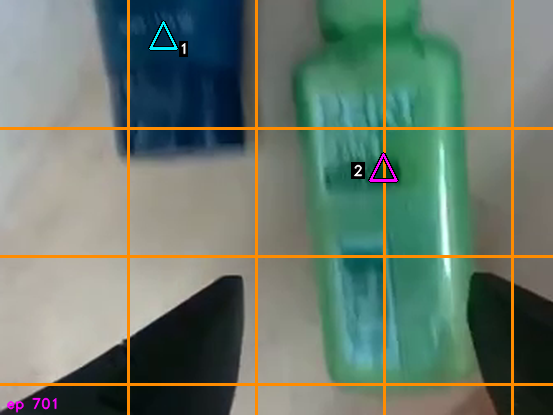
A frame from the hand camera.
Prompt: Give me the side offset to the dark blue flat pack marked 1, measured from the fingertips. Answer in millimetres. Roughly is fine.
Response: 43 left

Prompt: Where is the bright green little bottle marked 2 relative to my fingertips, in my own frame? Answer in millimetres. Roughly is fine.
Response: 3 right, 26 up and 15 forward

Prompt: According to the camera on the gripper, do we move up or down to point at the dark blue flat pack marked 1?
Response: up

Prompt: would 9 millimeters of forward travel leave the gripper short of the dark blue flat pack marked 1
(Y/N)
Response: Y.

